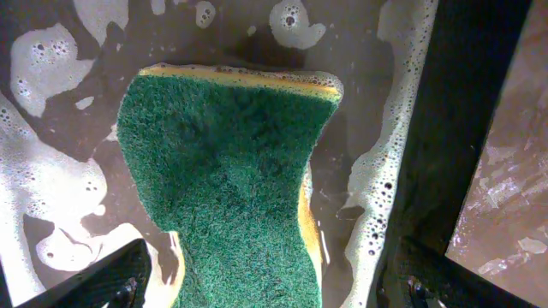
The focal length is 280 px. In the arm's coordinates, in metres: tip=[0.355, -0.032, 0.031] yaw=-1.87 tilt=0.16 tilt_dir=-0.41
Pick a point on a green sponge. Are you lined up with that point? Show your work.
Green sponge: pixel (223, 180)
Going straight down, the gripper lands at: (272, 241)
Error right in the picture ≈ -0.017 m
Error up in the picture ≈ 0.024 m
Picture right, in the arm's axes = (cos(yaw), sin(yaw)) = (cos(-1.87), sin(-1.87)) = (-0.295, -0.956)
Picture up, in the arm's axes = (-sin(yaw), cos(yaw)) = (0.956, -0.295)
Move = error right · picture right + error up · picture up = -0.017 · (-0.295, -0.956) + 0.024 · (0.956, -0.295) = (0.028, 0.009) m
Target = tip + move = (0.355, -0.032) + (0.028, 0.009) = (0.383, -0.023) m
Distance to move = √(0.028² + 0.009²) = 0.029 m
Lined up (within 0.02 m)? 0.029 ≥ 0.02, so no
